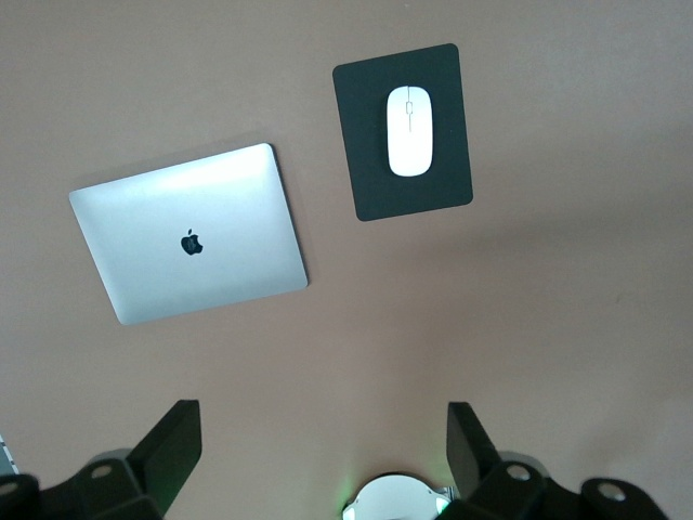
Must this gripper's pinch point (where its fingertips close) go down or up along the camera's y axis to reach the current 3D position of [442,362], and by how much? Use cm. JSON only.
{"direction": "down", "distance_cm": 9.1}

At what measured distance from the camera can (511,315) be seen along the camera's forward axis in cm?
63.5

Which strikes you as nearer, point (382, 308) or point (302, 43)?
point (302, 43)

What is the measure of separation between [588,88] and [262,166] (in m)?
0.443

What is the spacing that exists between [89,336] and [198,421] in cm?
62.9

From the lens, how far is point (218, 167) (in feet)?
1.893

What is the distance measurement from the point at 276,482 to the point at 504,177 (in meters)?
0.629

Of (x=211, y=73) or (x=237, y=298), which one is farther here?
(x=237, y=298)

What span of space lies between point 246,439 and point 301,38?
62.4 centimetres

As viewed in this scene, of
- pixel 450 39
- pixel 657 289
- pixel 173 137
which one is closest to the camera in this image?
pixel 450 39

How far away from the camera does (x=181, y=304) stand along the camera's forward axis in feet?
2.098

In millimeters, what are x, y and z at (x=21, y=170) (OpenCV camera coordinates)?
(-472, -135, 597)

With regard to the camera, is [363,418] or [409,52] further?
[363,418]

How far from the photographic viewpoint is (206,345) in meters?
0.664

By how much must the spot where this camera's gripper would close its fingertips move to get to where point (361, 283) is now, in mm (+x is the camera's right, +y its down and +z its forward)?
(27, -35, 463)

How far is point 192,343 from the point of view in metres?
0.664

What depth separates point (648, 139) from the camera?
0.559 metres

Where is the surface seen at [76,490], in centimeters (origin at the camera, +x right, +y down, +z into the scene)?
(-6.5, 5.3, 9.9)

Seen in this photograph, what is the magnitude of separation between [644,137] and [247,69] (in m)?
0.538

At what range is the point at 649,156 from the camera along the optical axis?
56.5cm

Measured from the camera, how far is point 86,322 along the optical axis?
2.166ft

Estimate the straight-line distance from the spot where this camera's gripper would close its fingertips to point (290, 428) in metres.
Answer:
0.585

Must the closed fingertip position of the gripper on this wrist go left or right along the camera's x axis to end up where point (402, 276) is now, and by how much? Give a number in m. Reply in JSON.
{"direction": "right", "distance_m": 0.088}

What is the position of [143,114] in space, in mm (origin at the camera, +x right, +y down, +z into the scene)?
(-283, -206, 570)

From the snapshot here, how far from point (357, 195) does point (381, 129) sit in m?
0.095

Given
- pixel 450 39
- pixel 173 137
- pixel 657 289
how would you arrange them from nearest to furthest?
pixel 450 39
pixel 173 137
pixel 657 289

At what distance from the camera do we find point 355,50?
1.773 ft
